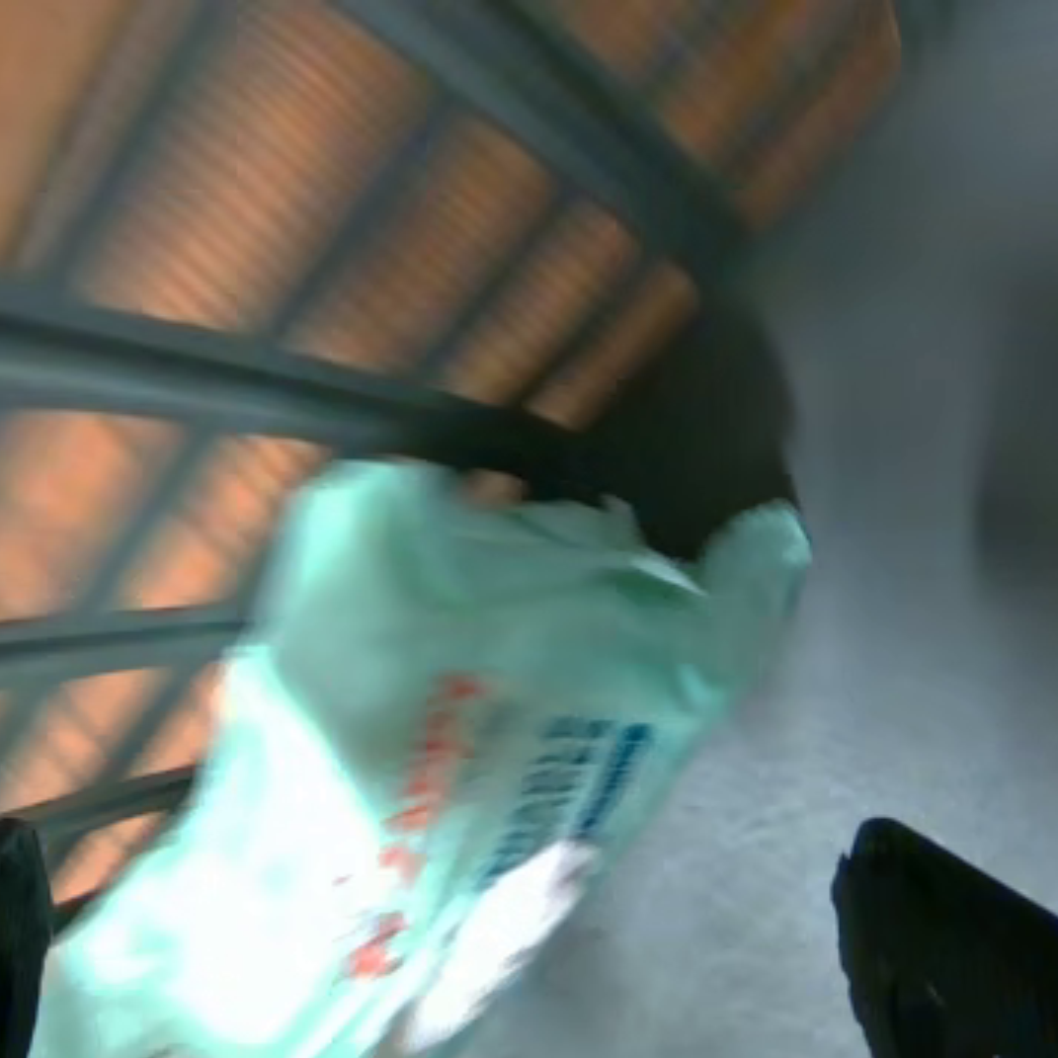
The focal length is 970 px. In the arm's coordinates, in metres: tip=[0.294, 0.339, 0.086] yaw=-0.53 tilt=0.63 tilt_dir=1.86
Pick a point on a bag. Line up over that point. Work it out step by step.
Bag: pixel (490, 665)
Going straight down, the gripper lands at: (488, 830)
Gap right in the image: about 0.001 m
Gap up in the image: about 0.019 m
Image right, in the arm's axes = (cos(yaw), sin(yaw)) = (cos(-0.53), sin(-0.53)) = (0.863, -0.506)
Image up, in the arm's axes = (-sin(yaw), cos(yaw)) = (0.506, 0.863)
Move = gap right * image right + gap up * image up = 0.001 * (0.863, -0.506) + 0.019 * (0.506, 0.863) = (0.010, 0.016) m
New position = tip + move = (0.294, 0.339) + (0.010, 0.016) = (0.304, 0.355) m
Length of the move = sqrt(0.010^2 + 0.016^2) = 0.019 m
Lined up before moving (within 0.02 m)? 0.019 < 0.02, so yes
